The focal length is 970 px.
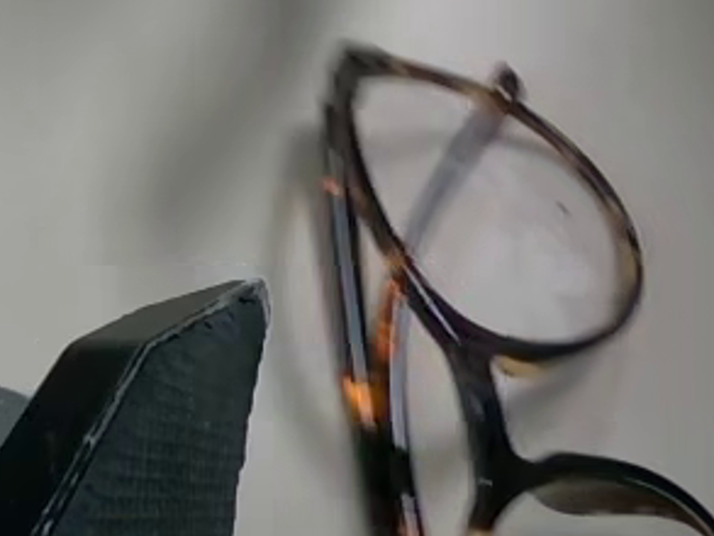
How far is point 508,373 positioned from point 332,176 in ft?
0.146

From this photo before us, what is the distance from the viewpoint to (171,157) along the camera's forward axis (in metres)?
0.167

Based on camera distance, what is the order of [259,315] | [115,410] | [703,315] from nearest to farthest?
[115,410] → [259,315] → [703,315]

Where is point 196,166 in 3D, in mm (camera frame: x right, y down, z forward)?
(-26, -17, 165)

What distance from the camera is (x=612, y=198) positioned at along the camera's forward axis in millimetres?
154

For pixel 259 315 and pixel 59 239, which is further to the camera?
pixel 59 239

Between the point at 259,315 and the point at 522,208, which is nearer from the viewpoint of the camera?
the point at 259,315

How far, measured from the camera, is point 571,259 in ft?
0.493

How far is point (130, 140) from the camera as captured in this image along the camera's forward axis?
0.555 feet

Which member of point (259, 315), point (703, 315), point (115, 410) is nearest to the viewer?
point (115, 410)

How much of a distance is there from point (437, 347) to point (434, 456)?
0.017 m

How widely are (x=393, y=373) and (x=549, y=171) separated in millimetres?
43

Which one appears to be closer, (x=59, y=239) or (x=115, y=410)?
(x=115, y=410)

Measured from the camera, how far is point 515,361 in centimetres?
14.4

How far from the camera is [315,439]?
0.142 metres

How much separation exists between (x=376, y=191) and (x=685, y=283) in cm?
5.2

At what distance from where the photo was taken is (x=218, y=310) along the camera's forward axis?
95 millimetres

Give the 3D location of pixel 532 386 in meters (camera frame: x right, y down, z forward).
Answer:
(0.026, 0.018, 0.142)

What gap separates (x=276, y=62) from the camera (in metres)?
0.173

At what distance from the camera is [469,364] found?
0.474 feet

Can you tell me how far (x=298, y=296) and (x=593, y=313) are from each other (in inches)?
1.80

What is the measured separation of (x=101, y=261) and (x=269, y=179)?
29 mm

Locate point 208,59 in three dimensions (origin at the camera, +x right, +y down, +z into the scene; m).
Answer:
(-0.026, -0.037, 0.175)
